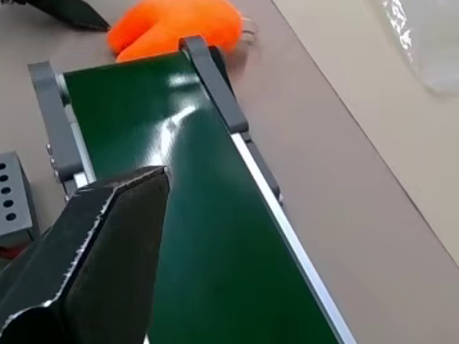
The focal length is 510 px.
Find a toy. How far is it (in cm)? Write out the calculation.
Pixel: (153, 27)
Endpoints: (111, 31), (241, 19)
Size in the image = sqrt((241 - 111)**2 + (31 - 19)**2) = 131 px
True size ~ 10.5 cm
Distance from the camera = focal length * true size / size in the image = 510 * 10.5 / 131 = 40.9 cm
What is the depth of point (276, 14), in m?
0.483
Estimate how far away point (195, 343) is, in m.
0.217
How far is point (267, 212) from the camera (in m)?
0.269
